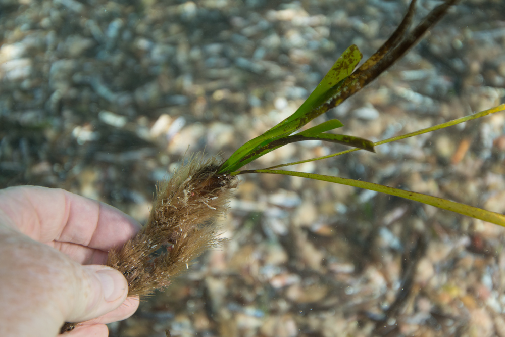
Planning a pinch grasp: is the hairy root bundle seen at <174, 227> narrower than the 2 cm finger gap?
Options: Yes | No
No
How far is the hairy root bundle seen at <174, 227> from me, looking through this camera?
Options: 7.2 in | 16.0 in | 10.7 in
7.2 in
